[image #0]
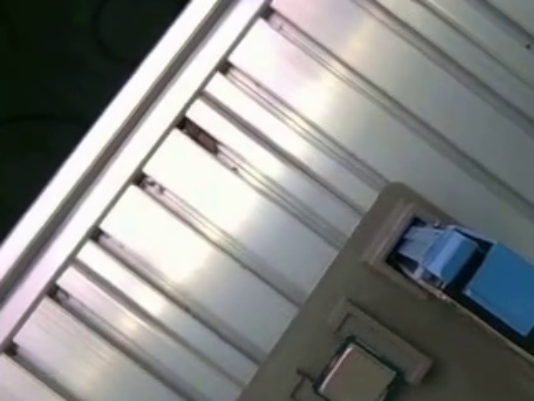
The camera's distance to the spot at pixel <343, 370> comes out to 35.2 cm.
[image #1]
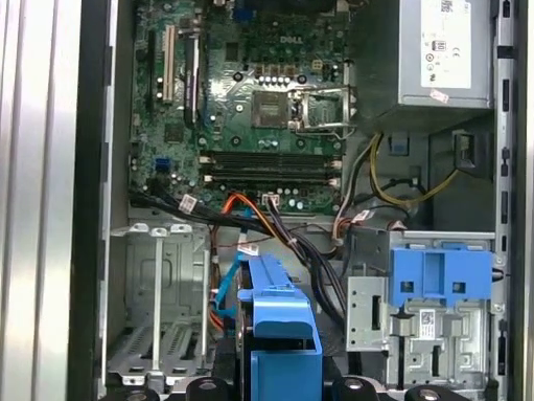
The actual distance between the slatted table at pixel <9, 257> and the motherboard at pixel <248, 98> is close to 33.8 cm.
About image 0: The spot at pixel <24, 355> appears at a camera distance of 39.2 cm.
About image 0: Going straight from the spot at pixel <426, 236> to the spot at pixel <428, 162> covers 12.0 cm.
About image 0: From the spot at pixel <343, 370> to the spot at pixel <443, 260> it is 16.0 cm.
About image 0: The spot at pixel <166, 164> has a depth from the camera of 38.5 cm.
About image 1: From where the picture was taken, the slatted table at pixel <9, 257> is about 47.2 cm away.
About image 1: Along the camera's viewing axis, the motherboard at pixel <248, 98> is 48.1 cm out.
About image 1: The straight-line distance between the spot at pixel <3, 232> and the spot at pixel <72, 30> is 25.3 cm.
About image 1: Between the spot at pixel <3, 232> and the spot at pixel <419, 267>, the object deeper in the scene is the spot at pixel <3, 232>.
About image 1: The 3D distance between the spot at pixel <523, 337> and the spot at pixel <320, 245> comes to 21.5 cm.
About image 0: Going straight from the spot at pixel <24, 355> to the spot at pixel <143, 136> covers 14.2 cm.
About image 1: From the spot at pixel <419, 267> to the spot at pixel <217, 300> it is 19.1 cm.
